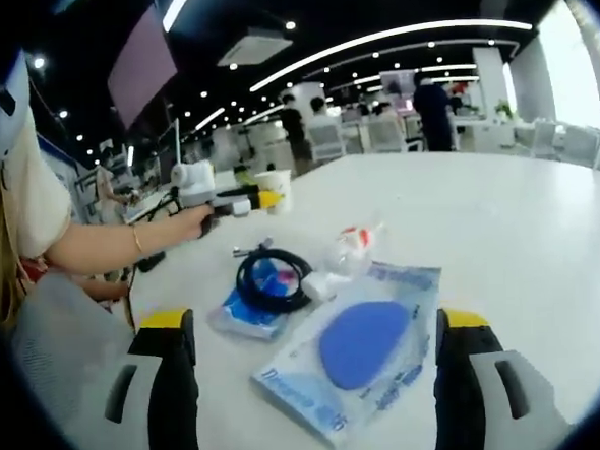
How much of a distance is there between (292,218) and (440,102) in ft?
7.882

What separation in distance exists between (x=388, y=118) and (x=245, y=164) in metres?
3.924

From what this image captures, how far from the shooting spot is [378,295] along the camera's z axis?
0.235 metres

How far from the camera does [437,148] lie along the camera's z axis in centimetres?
207.7

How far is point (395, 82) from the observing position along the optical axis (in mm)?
2429

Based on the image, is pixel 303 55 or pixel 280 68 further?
pixel 280 68

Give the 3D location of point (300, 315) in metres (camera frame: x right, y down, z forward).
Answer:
(0.000, 0.112, 0.251)

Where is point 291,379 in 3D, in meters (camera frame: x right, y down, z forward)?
(-0.010, 0.144, 0.163)

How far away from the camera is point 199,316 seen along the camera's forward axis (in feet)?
0.935

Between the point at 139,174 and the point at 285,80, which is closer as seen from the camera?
the point at 139,174

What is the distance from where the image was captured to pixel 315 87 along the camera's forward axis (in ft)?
16.203

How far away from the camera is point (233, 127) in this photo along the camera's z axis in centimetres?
486.0

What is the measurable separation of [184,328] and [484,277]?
0.307 meters

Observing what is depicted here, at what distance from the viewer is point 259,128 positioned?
4.989m

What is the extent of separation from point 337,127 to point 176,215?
275.0 cm

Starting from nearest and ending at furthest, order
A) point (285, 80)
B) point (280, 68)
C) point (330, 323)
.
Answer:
point (330, 323) → point (280, 68) → point (285, 80)

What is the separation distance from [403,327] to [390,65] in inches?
254.31

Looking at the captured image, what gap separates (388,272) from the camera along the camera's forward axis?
0.253 meters

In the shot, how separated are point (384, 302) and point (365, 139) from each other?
369.7cm

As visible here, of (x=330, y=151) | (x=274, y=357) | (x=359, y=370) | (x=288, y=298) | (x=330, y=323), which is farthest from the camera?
(x=330, y=151)

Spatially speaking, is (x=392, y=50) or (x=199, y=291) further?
(x=392, y=50)

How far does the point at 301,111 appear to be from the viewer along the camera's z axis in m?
3.173

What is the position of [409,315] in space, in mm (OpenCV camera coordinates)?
(112, 96, 190)
